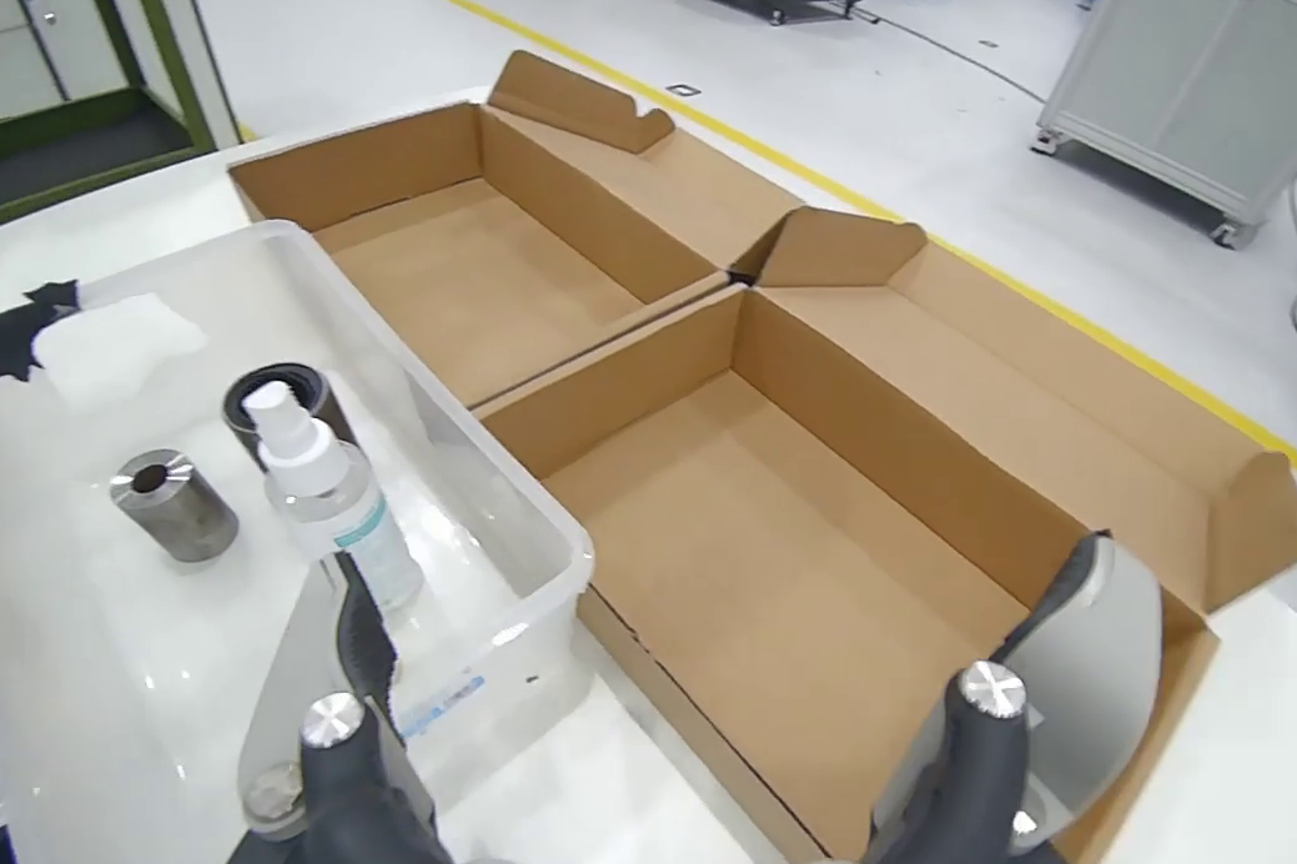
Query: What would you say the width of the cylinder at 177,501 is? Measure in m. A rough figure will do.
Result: 0.04 m
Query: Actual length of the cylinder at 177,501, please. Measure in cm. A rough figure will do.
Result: 6 cm
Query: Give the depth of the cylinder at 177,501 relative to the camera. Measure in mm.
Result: 289 mm
